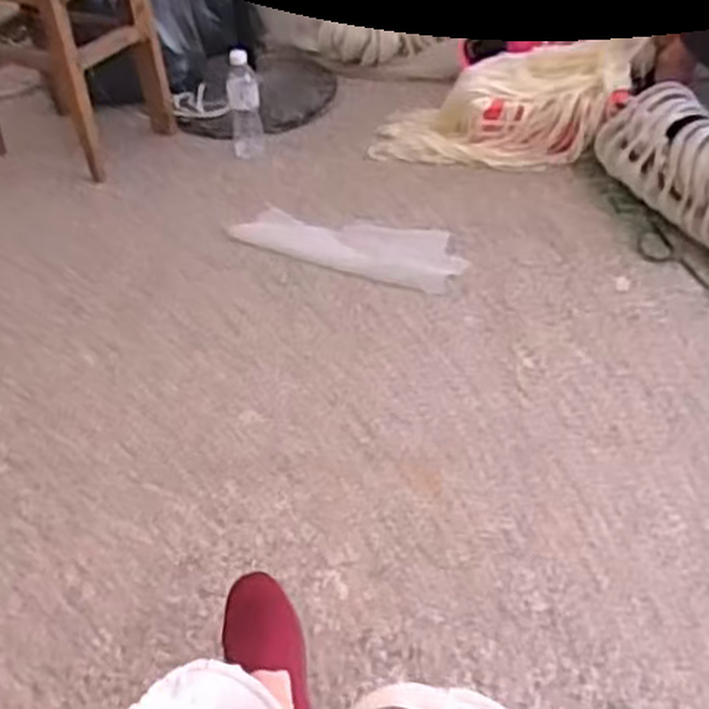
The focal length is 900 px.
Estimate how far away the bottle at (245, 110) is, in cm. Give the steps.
Edge pixels: (238, 49), (249, 159)
Real size: about 21.8 cm
Size in pixels = sqrt((249 - 238)^2 + (159 - 49)^2) = 111 px
Distance = focal length * real size / size in pixels = 900 * 21.8 / 111 = 176.8 cm
